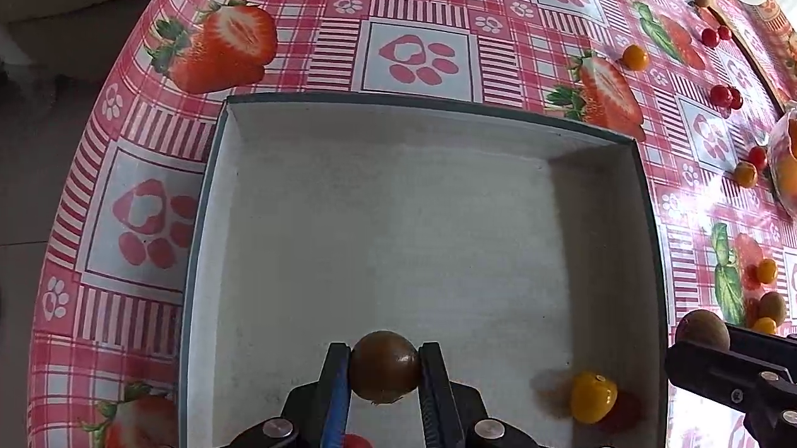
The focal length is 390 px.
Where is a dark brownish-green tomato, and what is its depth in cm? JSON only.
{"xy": [386, 359], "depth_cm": 11.3}
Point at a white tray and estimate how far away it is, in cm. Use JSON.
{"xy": [501, 237], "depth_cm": 18.6}
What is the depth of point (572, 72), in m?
0.23
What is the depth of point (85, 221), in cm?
13.8
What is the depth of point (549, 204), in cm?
19.4
